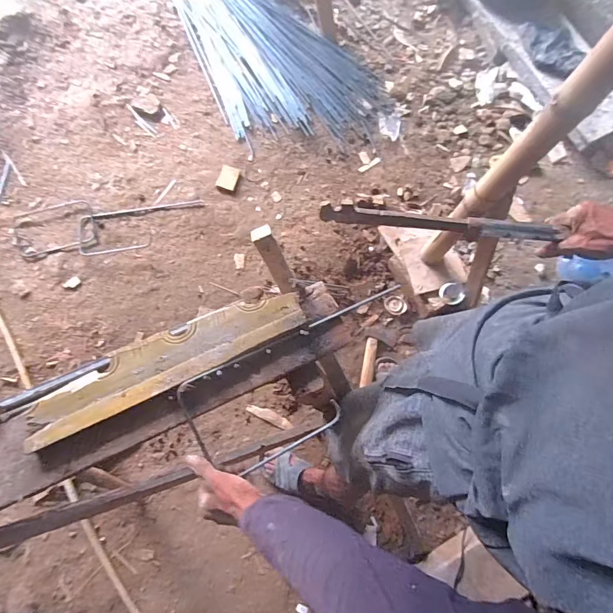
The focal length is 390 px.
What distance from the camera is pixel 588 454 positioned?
238 mm

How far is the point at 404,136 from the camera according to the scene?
173.3 cm

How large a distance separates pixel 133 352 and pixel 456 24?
7.322 feet

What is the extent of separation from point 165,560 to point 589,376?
1453 mm

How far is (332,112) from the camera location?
5.575ft

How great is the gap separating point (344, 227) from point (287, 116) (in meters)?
0.568

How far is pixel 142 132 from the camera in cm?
160.3

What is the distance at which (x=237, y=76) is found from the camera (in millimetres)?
1730

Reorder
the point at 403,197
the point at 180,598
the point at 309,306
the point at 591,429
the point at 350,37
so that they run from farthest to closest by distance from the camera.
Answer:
the point at 350,37 → the point at 403,197 → the point at 180,598 → the point at 309,306 → the point at 591,429

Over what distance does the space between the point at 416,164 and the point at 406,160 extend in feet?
0.148

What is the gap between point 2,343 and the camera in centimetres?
136.3

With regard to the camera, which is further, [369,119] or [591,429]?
[369,119]

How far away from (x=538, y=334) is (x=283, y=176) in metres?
1.415

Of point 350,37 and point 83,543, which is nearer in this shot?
point 83,543

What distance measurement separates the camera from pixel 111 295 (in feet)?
4.660

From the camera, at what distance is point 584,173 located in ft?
6.045

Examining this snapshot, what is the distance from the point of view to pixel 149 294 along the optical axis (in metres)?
1.418

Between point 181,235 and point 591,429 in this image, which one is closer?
point 591,429

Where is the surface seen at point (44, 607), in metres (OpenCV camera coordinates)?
(-0.841, 0.966, 1.255)

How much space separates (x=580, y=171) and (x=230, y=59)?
5.572 ft

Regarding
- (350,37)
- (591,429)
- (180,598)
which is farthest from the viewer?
(350,37)

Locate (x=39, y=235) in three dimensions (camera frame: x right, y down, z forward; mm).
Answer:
(-992, -264, 1452)

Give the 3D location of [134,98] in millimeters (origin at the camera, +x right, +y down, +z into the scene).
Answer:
(-719, -871, 1638)
